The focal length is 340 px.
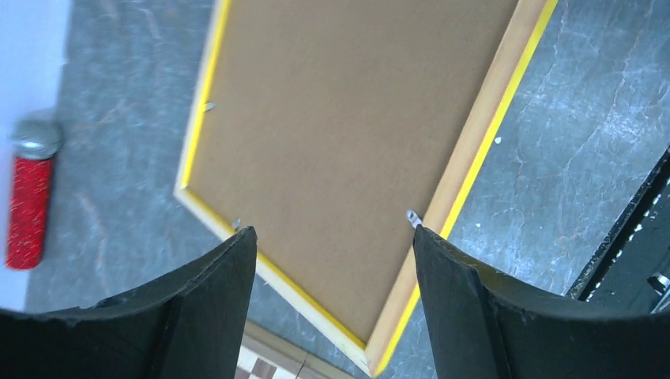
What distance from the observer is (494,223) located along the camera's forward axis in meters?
0.390

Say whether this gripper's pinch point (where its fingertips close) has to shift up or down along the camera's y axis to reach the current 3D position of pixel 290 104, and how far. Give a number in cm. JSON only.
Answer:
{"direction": "up", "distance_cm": 10.4}

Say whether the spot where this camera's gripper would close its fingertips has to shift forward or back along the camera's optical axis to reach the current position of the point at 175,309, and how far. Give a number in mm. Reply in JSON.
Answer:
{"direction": "back", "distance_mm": 77}

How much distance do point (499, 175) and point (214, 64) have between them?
1.149 feet

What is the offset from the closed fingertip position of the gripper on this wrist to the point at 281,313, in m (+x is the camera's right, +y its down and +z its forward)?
(-0.080, 0.151, 0.323)

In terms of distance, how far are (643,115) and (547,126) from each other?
3.45 inches

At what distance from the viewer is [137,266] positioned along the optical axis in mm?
503

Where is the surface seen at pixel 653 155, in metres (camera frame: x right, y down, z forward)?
(0.317, -0.037, 0.345)

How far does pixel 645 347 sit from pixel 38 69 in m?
0.620

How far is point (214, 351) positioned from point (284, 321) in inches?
15.92

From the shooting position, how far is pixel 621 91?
338 millimetres

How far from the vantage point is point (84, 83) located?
1.496 ft

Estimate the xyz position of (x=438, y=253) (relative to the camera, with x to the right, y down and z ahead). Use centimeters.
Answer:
(3.2, 2.0, 11.2)

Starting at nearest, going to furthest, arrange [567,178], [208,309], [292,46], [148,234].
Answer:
[208,309], [292,46], [567,178], [148,234]

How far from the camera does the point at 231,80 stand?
1.257 feet

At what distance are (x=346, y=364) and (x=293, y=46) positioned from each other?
0.407 m

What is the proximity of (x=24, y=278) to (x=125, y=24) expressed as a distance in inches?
17.32

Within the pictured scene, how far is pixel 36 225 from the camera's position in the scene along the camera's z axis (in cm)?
49.4

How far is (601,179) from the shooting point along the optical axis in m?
0.359

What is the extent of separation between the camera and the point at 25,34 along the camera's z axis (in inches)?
16.52

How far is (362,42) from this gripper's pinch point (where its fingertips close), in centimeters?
20.6

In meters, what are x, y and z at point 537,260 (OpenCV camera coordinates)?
(0.226, 0.080, 0.390)

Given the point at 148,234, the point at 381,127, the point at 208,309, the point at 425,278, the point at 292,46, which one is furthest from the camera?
the point at 148,234

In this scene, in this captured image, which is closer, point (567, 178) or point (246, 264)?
point (246, 264)

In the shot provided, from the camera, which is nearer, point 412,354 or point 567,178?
point 567,178

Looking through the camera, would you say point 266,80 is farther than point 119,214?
No

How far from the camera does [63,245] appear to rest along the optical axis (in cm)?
52.3
